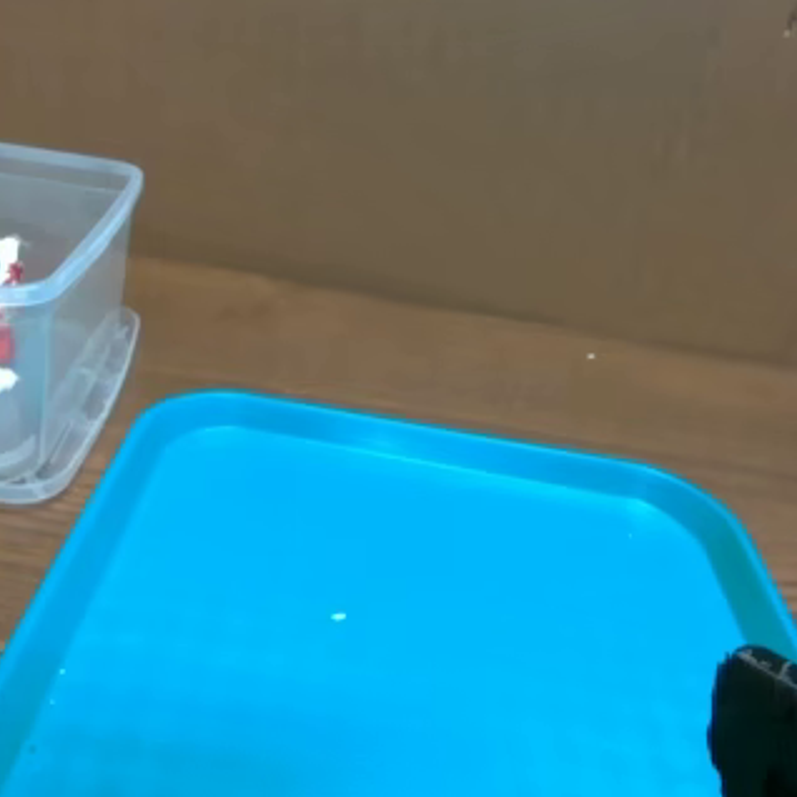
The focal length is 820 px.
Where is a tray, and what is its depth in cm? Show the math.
Position in the image: (384, 625)
Edge pixels: (26, 616), (788, 616)
Span in the image = 788 - 26 = 762 px
True span ≈ 30.9 cm
Depth = focal length × true span / span in the image = 820 × 30.9 / 762 = 33.3 cm
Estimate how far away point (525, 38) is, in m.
0.517
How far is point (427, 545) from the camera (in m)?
0.373
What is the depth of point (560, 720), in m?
0.300
